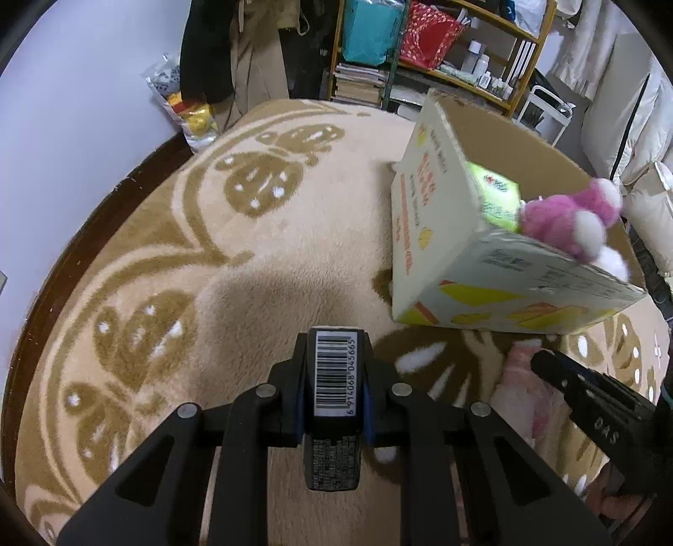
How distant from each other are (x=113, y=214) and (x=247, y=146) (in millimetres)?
861

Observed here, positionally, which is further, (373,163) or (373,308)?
(373,163)

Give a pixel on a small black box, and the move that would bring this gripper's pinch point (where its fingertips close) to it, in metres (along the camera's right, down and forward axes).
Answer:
[335, 403], offset (0.001, 0.009, -0.051)

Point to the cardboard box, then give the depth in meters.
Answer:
(438, 235), 0.120 meters

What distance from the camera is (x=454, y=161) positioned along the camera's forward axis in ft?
0.347

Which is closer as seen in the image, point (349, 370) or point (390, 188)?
point (349, 370)

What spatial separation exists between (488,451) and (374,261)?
0.165m

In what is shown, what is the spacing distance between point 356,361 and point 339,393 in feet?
0.041

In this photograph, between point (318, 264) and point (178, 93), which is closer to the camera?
point (318, 264)

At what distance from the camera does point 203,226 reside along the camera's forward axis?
0.711ft

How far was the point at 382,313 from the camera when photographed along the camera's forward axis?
0.182 metres

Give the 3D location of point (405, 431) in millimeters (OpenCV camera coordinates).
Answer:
(21, 46, 63)

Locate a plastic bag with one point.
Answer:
(185, 105)

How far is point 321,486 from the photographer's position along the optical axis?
0.076 m

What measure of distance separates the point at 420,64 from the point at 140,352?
1025 mm

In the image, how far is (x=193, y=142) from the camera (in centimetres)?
83.3

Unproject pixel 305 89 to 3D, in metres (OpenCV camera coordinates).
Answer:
(-0.112, -0.743, 0.850)

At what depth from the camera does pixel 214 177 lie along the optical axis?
0.250m

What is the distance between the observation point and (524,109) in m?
0.591

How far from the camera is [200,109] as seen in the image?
2.311ft
